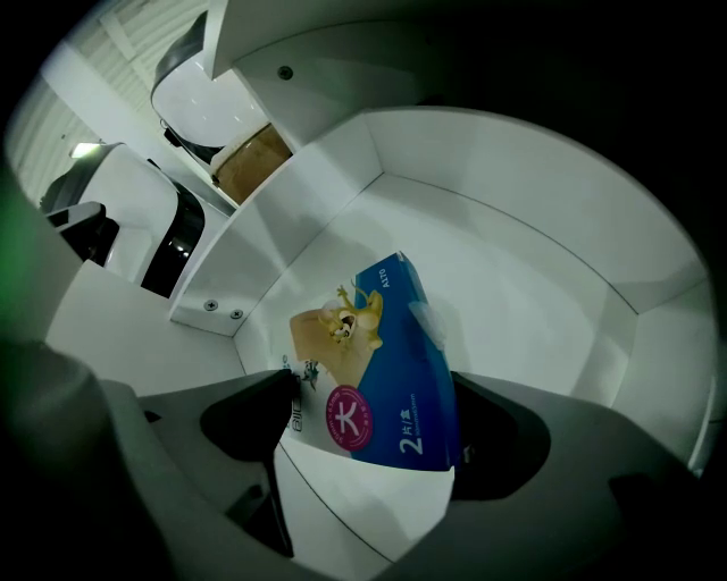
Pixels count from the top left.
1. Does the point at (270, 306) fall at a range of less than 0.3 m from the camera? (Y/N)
Y
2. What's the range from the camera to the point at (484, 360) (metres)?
Roughly 0.095 m
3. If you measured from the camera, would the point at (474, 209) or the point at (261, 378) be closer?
The point at (261, 378)
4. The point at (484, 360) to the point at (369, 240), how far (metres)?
Roughly 0.139 m
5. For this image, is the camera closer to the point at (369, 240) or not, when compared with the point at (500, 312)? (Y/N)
N
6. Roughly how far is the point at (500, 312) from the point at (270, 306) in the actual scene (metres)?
Roughly 0.212 m
